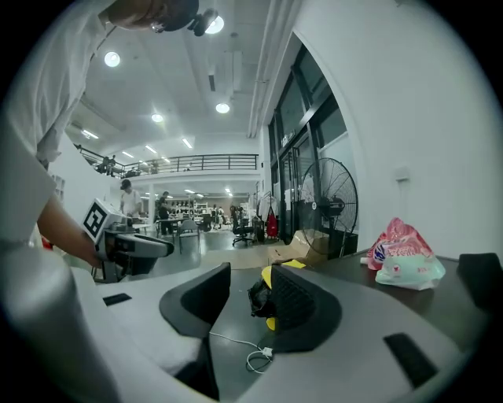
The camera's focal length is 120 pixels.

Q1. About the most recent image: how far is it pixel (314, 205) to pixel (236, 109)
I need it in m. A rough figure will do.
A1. 5.2 meters.

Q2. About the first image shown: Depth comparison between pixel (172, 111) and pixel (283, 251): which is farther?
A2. Pixel (172, 111).

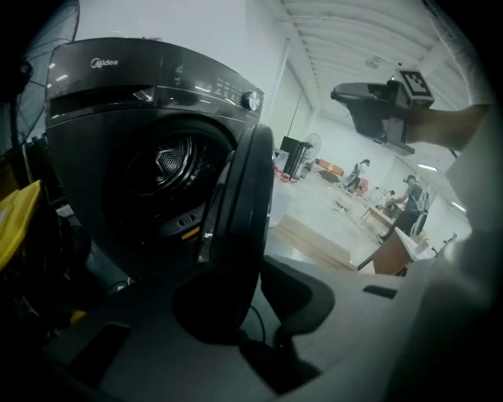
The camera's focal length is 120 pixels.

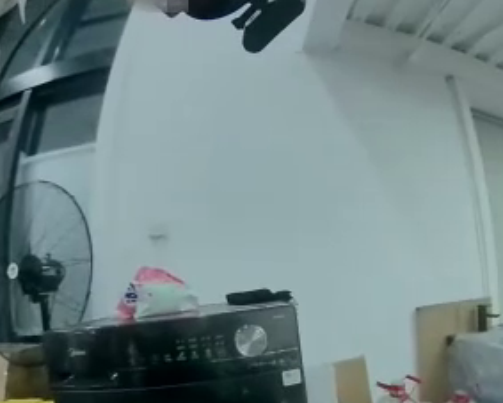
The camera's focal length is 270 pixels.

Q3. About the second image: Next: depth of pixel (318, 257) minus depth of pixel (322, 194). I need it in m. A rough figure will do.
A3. -2.2 meters.

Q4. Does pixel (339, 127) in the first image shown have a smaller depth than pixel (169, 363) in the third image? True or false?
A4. False.

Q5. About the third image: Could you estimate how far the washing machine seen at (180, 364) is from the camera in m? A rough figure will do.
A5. 0.5 meters.

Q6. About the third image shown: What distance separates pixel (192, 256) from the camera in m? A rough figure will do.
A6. 1.4 meters.

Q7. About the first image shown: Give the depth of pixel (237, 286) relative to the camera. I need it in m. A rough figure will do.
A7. 1.4 meters.

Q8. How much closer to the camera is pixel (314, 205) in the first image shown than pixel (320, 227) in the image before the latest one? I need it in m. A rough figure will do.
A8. 0.9 meters.

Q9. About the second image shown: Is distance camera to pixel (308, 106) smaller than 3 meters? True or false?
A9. False.

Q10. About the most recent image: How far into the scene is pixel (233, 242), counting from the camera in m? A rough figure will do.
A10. 1.4 meters.

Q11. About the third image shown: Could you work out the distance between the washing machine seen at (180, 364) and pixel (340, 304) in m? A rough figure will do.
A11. 1.0 meters.

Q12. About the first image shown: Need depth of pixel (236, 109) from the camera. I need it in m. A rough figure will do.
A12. 4.2 meters.

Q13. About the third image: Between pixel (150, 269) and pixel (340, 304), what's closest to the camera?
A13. Pixel (150, 269).

